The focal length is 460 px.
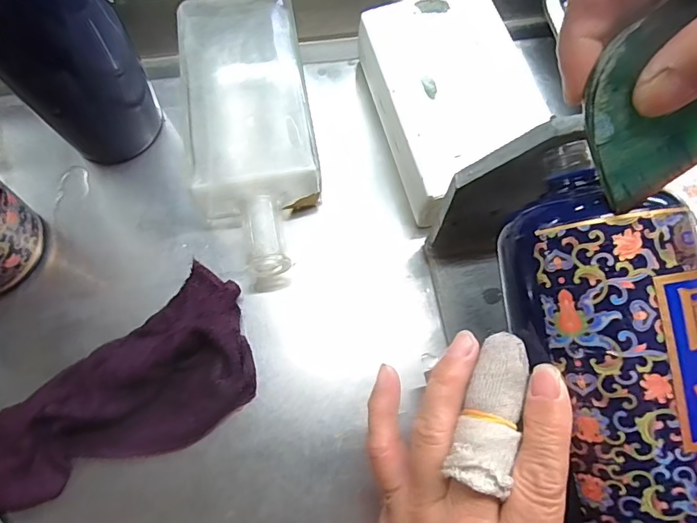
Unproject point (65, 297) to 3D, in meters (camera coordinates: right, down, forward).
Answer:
(-0.200, 0.025, 0.320)

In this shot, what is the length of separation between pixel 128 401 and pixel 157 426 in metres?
0.024

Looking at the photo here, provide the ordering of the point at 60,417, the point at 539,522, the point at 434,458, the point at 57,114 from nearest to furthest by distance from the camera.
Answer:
the point at 539,522, the point at 434,458, the point at 60,417, the point at 57,114

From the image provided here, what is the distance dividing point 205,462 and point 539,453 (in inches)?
7.79

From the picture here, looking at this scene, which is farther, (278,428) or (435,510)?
(278,428)

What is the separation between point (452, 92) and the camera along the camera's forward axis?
326 mm

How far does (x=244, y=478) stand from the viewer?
0.928 feet

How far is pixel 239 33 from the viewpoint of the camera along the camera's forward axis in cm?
34.3

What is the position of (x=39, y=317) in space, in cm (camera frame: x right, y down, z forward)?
(-21.3, 3.9, 31.2)

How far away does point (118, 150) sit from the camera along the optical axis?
0.351 meters

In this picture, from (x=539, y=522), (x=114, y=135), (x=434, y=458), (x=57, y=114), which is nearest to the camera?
(x=539, y=522)

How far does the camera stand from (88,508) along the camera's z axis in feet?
0.903

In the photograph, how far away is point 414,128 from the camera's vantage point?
31.7 cm

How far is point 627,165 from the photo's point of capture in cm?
18.2

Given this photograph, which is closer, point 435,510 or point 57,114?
point 435,510

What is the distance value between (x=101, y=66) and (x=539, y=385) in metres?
0.321

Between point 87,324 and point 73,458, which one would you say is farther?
point 87,324

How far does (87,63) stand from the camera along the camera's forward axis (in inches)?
11.35

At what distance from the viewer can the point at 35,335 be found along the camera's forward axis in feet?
1.013

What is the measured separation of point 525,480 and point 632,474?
4.1cm

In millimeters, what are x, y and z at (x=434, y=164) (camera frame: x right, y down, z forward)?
(57, -65, 309)

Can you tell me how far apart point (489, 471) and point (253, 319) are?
0.602 ft

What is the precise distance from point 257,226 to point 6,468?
0.209 m
